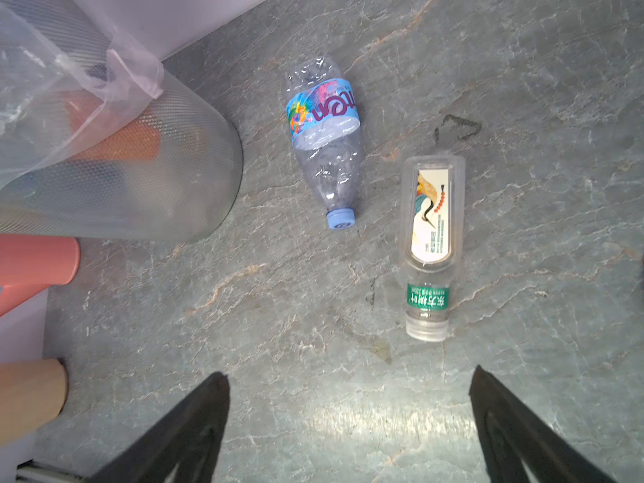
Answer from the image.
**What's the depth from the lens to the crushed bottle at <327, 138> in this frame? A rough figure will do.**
31 cm

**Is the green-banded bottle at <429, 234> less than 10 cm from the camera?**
no

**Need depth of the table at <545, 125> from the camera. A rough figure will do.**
25 cm

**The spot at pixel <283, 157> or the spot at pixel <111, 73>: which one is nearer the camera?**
the spot at pixel <111, 73>

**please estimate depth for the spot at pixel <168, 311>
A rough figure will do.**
47 cm

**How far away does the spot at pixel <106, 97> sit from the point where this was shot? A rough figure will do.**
26 cm

